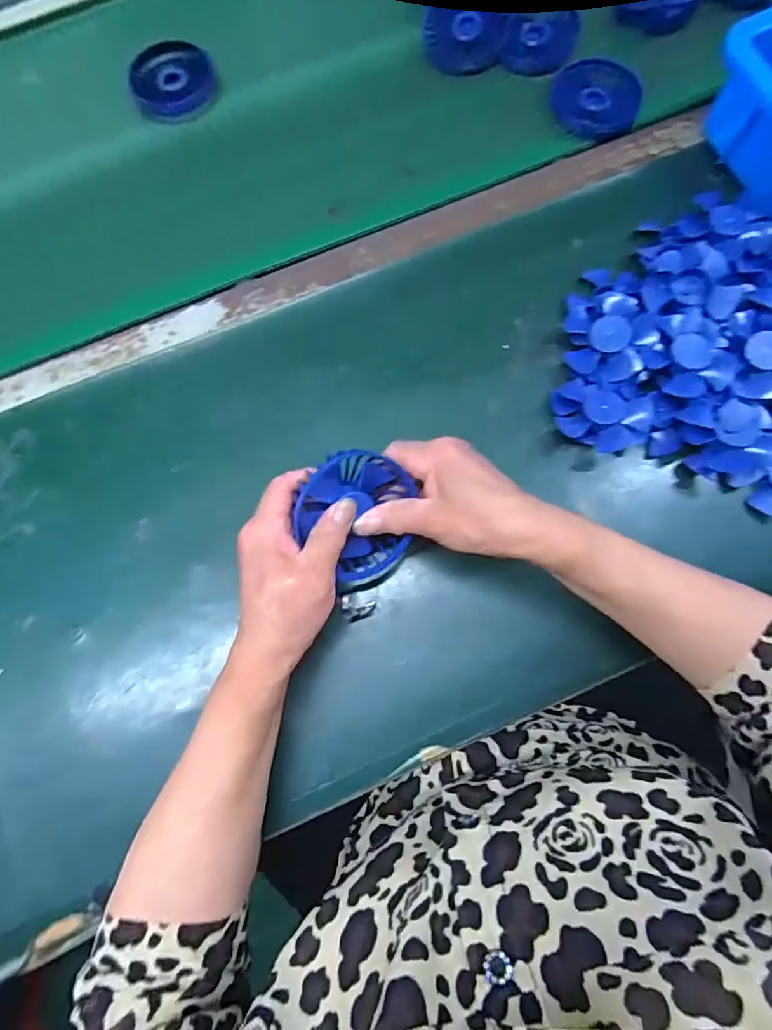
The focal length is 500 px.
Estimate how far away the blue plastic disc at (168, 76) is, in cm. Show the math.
Opposite edges: (128, 80), (218, 80)
True size: about 9.4 cm
Size in the image = 218 - 128 = 90 px
Distance = focal length * true size / size in the image = 500 * 9.4 / 90 = 52.2 cm
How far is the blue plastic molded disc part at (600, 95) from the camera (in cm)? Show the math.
Opposite edges: (548, 100), (641, 100)
True size: about 9.2 cm
Size in the image = 641 - 548 = 93 px
Distance = focal length * true size / size in the image = 500 * 9.2 / 93 = 49.5 cm
